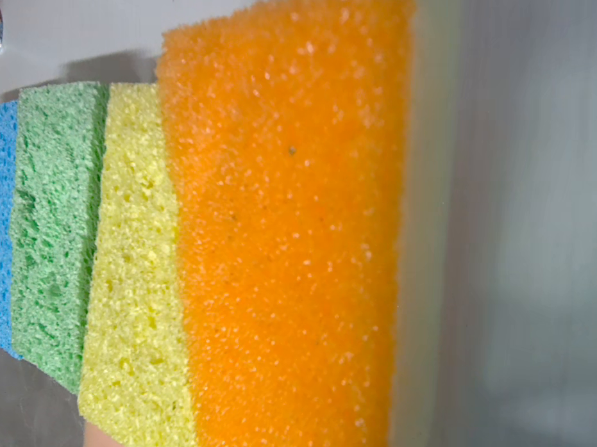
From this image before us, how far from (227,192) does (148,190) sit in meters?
0.05

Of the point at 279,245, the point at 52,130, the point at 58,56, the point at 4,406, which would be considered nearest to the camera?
the point at 279,245

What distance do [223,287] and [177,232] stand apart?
0.03 meters

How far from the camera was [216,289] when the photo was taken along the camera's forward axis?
0.12m

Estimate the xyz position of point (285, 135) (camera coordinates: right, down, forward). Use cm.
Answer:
(-0.2, -1.9, 10.3)

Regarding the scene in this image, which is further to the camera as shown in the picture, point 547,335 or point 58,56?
point 58,56

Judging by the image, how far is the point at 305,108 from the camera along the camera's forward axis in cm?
9.8

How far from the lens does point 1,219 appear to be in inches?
9.81

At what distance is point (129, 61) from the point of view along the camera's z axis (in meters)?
0.20

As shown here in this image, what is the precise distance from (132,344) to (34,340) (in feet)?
0.25

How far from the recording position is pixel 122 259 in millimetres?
166

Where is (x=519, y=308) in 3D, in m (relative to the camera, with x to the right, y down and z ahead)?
(0.049, 0.018, 0.090)

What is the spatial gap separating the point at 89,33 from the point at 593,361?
233mm

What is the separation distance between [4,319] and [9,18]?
16.2cm

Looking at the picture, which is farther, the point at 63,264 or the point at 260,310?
the point at 63,264

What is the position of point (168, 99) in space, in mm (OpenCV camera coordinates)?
(-39, -35, 144)

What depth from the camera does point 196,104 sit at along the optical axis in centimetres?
13.1

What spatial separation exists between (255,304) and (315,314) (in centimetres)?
2.1

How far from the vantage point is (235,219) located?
11.7cm

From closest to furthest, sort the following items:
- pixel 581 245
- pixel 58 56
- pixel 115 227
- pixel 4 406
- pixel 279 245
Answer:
pixel 581 245
pixel 279 245
pixel 115 227
pixel 58 56
pixel 4 406

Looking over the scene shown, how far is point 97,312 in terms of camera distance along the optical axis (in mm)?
175

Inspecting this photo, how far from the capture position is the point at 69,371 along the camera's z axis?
18.6 centimetres
